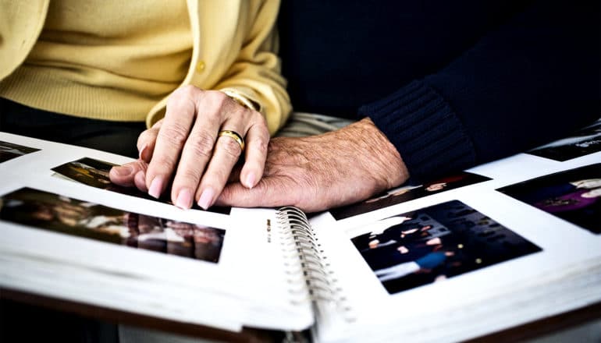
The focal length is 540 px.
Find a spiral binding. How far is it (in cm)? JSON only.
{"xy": [308, 263], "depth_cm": 45.7}
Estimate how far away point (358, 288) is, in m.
0.43
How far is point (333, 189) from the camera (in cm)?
56.7
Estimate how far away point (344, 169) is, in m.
0.59
